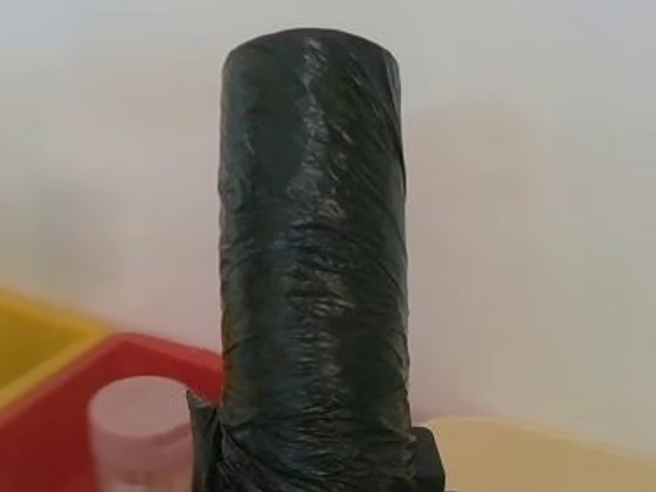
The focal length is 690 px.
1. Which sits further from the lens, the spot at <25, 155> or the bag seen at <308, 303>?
spot at <25, 155>
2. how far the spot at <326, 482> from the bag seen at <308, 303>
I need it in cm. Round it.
4
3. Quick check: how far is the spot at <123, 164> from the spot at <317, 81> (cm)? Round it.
28
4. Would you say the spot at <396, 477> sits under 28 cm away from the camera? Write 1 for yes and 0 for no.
1
